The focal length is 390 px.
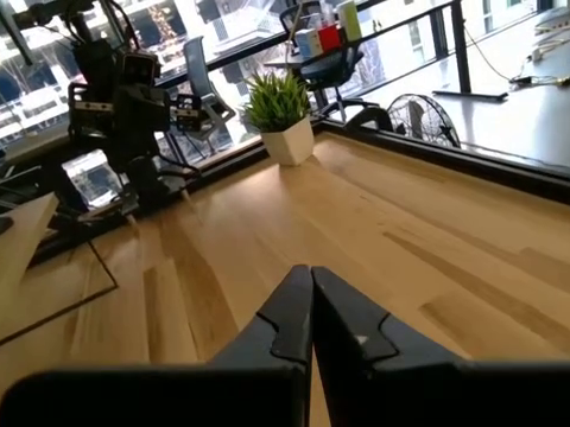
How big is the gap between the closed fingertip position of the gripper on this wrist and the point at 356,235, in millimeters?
329

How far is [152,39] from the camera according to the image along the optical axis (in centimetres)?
325.5

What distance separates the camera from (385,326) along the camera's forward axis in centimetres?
6.9

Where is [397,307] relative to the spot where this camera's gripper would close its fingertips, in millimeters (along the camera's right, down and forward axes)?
(84, 60, 211)

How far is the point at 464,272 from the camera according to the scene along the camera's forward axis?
0.329 metres

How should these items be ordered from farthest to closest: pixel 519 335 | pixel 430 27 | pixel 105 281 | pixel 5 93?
pixel 430 27
pixel 5 93
pixel 105 281
pixel 519 335

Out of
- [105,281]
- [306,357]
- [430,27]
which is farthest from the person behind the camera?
[430,27]

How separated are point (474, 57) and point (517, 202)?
3.976 metres

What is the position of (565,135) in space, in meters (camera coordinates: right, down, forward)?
(1.573, -0.435, 2.149)

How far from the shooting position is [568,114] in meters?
2.354

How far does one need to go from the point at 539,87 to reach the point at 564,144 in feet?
3.413

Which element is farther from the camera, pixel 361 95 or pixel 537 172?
pixel 361 95

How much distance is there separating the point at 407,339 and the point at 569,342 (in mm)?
252

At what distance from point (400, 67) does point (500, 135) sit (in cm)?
175.6

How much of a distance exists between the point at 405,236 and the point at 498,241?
3.35 inches

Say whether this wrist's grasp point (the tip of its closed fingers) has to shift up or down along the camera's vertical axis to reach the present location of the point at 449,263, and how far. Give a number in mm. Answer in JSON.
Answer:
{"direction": "down", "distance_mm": 27}

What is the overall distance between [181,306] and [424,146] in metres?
0.389

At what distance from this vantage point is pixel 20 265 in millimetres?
283

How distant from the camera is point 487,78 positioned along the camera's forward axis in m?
3.344

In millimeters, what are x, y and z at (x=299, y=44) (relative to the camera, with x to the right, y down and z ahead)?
(92, -1053, 2383)

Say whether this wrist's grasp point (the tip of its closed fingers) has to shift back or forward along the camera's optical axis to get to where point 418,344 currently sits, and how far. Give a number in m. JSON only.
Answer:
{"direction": "back", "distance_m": 0.046}

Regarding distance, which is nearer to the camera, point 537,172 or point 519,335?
point 519,335

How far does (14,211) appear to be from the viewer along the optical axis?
1.367 feet

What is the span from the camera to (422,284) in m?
0.335

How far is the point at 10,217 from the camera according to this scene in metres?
0.382

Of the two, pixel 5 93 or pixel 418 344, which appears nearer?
pixel 418 344

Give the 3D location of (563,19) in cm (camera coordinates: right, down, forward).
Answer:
(285.9, -199.5, 393.8)
